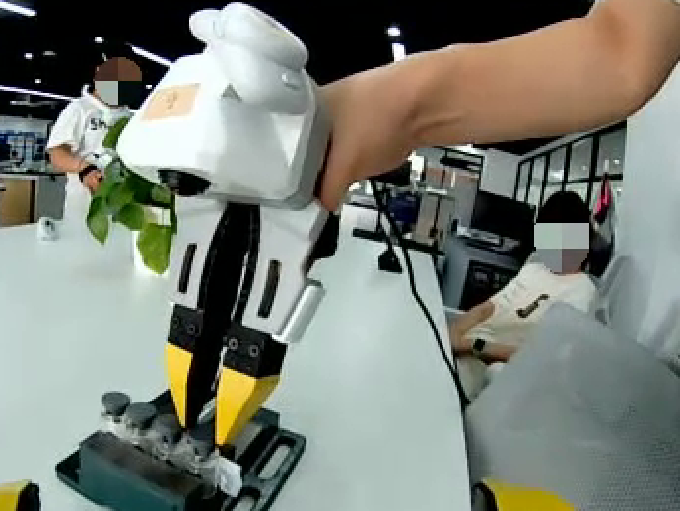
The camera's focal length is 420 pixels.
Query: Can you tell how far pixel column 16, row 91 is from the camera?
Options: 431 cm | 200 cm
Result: 431 cm
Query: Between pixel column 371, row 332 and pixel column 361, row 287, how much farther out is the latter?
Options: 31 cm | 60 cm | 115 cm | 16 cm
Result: 31 cm
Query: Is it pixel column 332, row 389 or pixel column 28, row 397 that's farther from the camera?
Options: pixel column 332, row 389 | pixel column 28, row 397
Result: pixel column 332, row 389
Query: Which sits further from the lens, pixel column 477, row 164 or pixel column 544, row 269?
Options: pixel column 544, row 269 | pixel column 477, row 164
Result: pixel column 477, row 164
